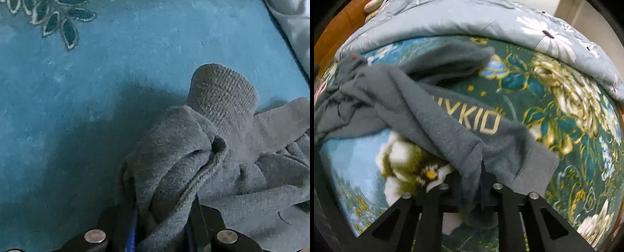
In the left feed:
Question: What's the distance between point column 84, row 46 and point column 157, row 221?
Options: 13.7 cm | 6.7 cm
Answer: 13.7 cm

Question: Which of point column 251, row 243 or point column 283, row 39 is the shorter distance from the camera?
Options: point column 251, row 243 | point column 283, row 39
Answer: point column 251, row 243

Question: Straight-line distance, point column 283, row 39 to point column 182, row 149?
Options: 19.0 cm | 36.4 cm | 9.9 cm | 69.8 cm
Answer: 36.4 cm

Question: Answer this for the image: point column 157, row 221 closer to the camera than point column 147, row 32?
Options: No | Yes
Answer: Yes

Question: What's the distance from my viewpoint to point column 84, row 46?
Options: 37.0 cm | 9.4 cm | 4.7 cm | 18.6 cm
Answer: 18.6 cm

